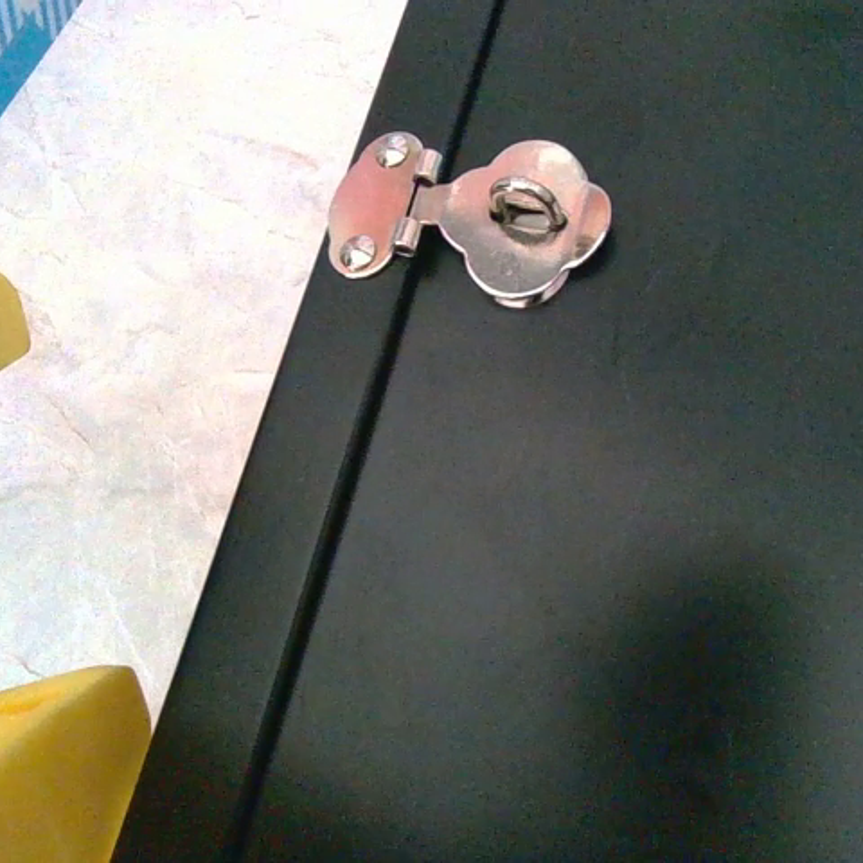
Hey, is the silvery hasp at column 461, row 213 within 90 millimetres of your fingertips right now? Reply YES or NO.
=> YES
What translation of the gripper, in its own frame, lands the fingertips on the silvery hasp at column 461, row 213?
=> 5 millimetres to the left, 58 millimetres up, 28 millimetres forward
